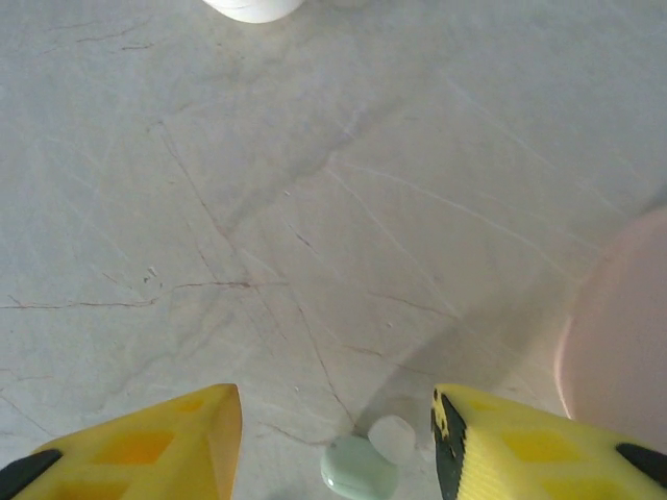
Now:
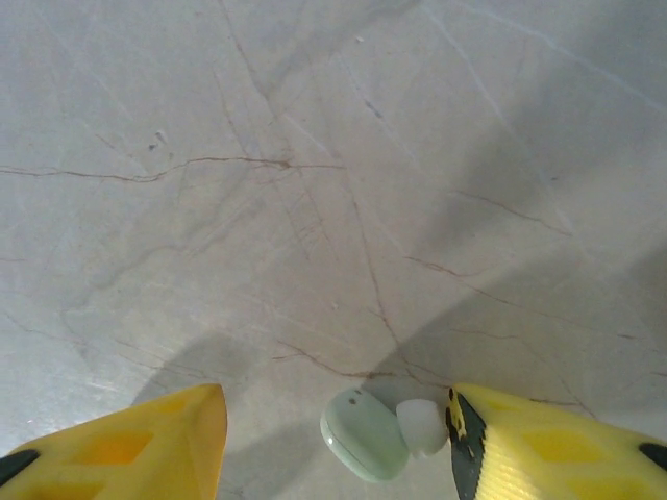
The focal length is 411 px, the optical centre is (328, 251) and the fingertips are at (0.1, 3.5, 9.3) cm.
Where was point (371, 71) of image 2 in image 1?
[298, 214]
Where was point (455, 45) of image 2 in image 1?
[352, 192]
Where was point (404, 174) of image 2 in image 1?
[332, 284]
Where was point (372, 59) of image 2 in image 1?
[297, 206]
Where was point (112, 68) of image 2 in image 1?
[111, 224]
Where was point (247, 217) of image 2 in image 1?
[222, 326]
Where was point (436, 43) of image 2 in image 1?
[339, 192]
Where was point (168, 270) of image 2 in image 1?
[166, 373]
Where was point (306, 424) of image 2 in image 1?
[289, 488]
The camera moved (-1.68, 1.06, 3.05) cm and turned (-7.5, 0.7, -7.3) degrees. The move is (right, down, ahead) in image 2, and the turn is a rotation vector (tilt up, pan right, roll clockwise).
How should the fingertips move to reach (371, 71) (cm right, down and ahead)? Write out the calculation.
Same point in image 1: (298, 214)
Lens distortion: small
Corrected for the turn = (298, 214) rotated by (7.5, -0.7, 7.3) degrees = (301, 155)
Disparity in y = 155 - 71 = 84 px
Pixels from centre = 155 - 251 = -96 px
Depth = (focal length * move down - pixels from centre * move ahead) / disparity = (411 * 1.06 - (-96) * 3.05) / 84 = (435.66 - (-292.8)) / 84 = 728.46 / 84 = 8.7 cm
Right of the camera = (x - centre x) * depth / focal length = (371 - 328) * 8.7 / 411 = 0.9 cm
Down from the camera = (y - centre y) * depth / focal length = (71 - 251) * 8.7 / 411 = -3.8 cm
Offset = (right, down, depth) - fingertips = (0.9, -3.8, 8.7) - (0.1, 3.5, 9.3) = (0.8, -7.3, -0.6) cm
Would closing now pinch that exact spot? no
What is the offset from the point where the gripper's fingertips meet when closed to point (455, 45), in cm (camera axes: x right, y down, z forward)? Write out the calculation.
Same point in image 1: (352, 192)
Lens distortion: small
Corrected for the turn = (352, 192) rotated by (7.5, -0.7, 7.3) degrees = (359, 139)
Disparity in x = 359 - 455 = -96 px
Pixels from centre = 359 - 328 = 31 px
Depth = (focal length * move right - pixels from centre * move ahead) / disparity = (411 * (-1.68) - 31 * 3.05) / (-96) = (-690.48 - 94.55) / (-96) = -785.03 / (-96) = 8.2 cm
Right of the camera = (x - centre x) * depth / focal length = (455 - 328) * 8.2 / 411 = 2.5 cm
Down from the camera = (y - centre y) * depth / focal length = (45 - 251) * 8.2 / 411 = -4.1 cm
Offset = (right, down, depth) - fingertips = (2.5, -4.1, 8.2) - (0.1, 3.5, 9.3) = (2.4, -7.6, -1.1) cm
Would closing now pinch that exact spot? no
